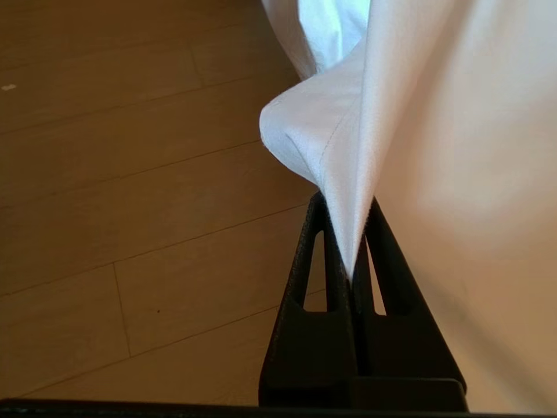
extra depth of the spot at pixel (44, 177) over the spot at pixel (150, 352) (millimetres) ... 110
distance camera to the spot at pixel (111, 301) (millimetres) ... 758
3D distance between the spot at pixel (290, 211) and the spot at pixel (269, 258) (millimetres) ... 113
